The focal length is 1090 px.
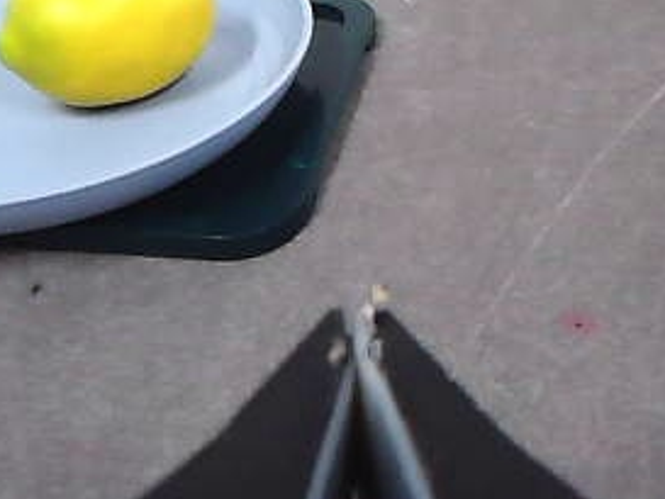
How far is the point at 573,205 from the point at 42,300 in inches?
6.40

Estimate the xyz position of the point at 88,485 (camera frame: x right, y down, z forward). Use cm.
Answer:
(-5.9, 5.6, 27.5)

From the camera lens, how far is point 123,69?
1.202 ft

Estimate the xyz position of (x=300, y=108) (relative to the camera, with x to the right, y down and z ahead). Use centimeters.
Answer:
(-1.1, -5.0, 38.6)

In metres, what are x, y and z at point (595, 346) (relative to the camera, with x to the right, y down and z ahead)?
(0.069, 0.026, 0.293)

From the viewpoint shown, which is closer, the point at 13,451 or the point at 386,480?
the point at 386,480

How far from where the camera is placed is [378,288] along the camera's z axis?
12.54 inches

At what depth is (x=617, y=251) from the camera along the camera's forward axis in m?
0.320

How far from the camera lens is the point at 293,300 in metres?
0.319

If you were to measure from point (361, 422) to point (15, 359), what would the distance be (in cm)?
21.6

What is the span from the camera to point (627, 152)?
14.06 inches

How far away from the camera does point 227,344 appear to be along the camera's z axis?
0.307 m

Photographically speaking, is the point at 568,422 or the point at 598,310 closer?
the point at 568,422

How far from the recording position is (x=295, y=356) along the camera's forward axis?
0.381 ft

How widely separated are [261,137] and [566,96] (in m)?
0.110

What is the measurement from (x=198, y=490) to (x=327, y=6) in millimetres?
374

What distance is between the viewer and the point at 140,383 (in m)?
0.300

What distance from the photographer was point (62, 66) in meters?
0.361

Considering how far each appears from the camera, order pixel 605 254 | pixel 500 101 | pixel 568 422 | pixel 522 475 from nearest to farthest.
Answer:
pixel 522 475
pixel 568 422
pixel 605 254
pixel 500 101

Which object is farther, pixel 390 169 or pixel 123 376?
pixel 390 169

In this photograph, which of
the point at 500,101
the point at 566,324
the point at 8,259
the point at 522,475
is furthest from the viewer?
the point at 500,101

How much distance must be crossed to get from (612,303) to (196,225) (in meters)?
0.126

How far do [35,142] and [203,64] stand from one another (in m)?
0.067
